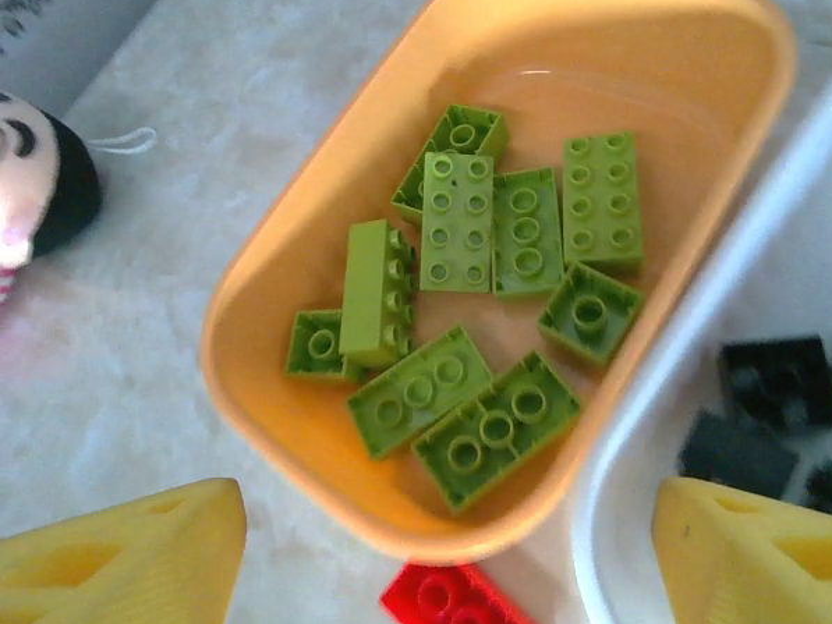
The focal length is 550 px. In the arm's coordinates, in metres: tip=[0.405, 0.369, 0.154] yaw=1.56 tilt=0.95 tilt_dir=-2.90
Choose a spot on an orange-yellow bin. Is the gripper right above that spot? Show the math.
Orange-yellow bin: pixel (655, 57)
Where the gripper would land: (533, 530)
Error right in the image ≈ 0.066 m
Error up in the image ≈ 0.200 m
Image right, in the arm's axes = (cos(yaw), sin(yaw)) = (cos(1.56), sin(1.56)) = (0.011, 1.000)
Image up, in the arm's axes = (-sin(yaw), cos(yaw)) = (-1.000, 0.011)
Move = error right · image right + error up · image up = 0.066 · (0.011, 1.000) + 0.200 · (-1.000, 0.011) = (-0.199, 0.068) m
Goal = tip + move = (0.405, 0.369) + (-0.199, 0.068) = (0.206, 0.437) m
Distance to move = √((-0.199)² + 0.068²) = 0.210 m
Lined up (within 0.02 m)? 0.210 ≥ 0.02, so no
